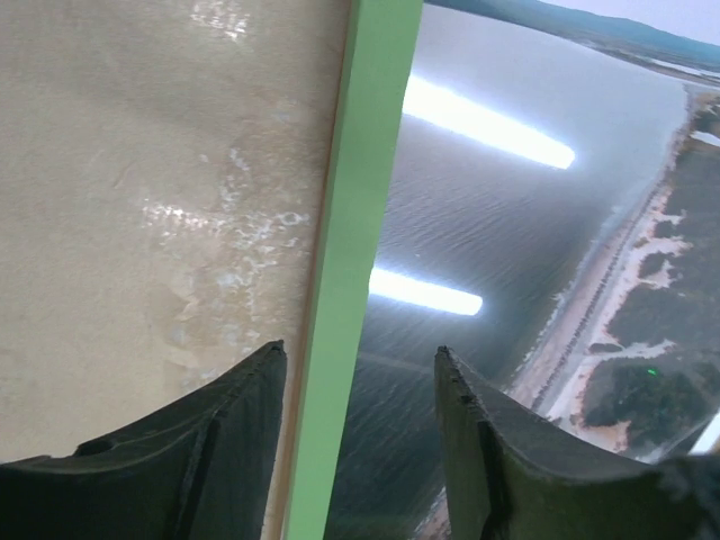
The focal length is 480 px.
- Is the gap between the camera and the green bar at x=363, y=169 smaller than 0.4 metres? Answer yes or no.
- yes
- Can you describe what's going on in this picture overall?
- Two black gripper fingers reach in from the bottom of the view, with a long green bar running from top to bottom between a worn beige surface and a dark, shiny one. Bright white streaks of light reflect off the shiny area. On the right is a dark, patchy surface with pale, worn-looking marks.
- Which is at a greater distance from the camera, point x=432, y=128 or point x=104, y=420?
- Point x=104, y=420.
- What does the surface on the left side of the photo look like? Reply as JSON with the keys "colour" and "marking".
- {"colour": "beige", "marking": "pale, blotchy worn patches"}
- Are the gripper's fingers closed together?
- No, they're apart.
